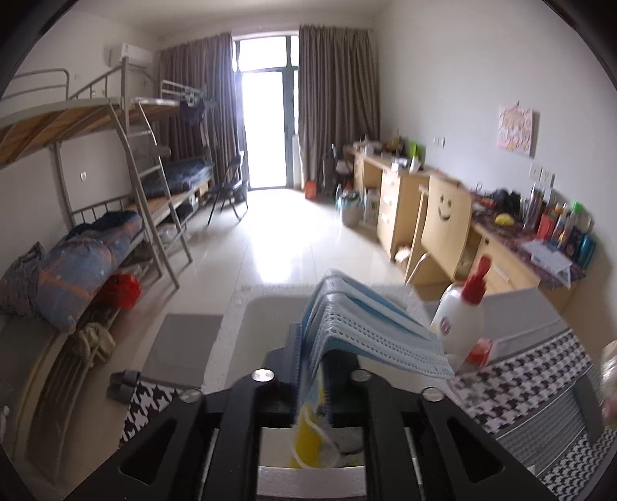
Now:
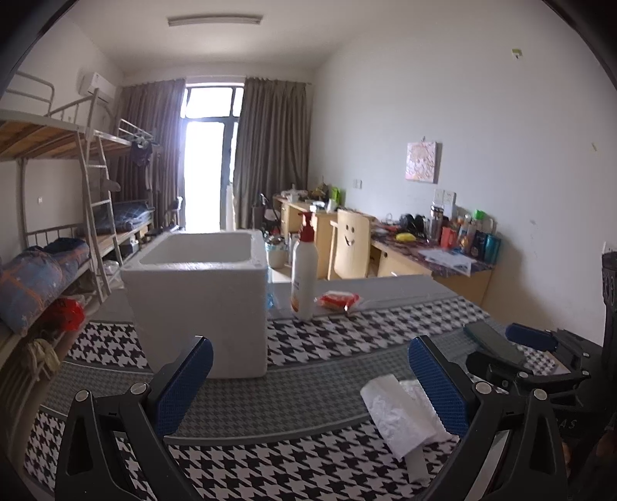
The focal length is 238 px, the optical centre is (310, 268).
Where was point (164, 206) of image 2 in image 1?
[224, 161]
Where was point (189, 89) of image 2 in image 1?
[237, 41]
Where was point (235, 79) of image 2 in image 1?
[288, 28]
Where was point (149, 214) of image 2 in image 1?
[208, 170]
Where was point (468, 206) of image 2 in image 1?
[565, 193]
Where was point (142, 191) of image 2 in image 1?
[198, 148]
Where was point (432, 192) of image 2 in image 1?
[528, 167]
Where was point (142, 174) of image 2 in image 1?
[196, 131]
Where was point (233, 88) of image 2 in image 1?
[288, 36]
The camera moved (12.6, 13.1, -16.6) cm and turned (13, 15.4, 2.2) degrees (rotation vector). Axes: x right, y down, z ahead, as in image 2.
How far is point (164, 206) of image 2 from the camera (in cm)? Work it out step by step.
In image 1: (224, 161)
Lens distortion: too large to triangulate
Depth ≈ 307.6 cm
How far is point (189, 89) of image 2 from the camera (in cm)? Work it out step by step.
In image 1: (237, 41)
Lens distortion: too large to triangulate
Depth ≈ 269.5 cm
